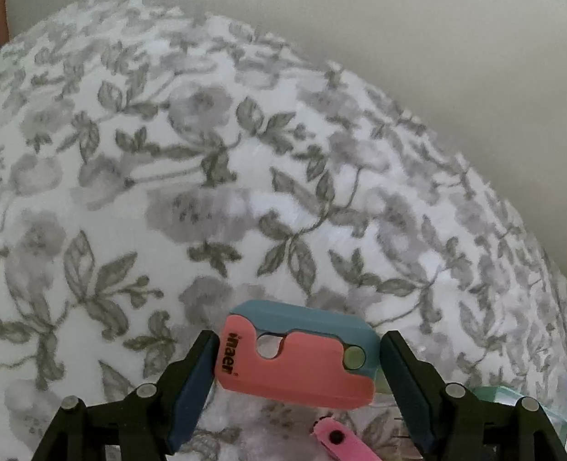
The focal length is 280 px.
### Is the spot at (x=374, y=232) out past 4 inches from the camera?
yes

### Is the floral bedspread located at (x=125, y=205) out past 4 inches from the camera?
yes

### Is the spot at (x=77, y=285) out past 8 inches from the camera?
no

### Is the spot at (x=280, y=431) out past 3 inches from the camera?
yes

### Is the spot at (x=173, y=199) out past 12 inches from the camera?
no

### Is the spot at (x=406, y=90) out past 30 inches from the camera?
no

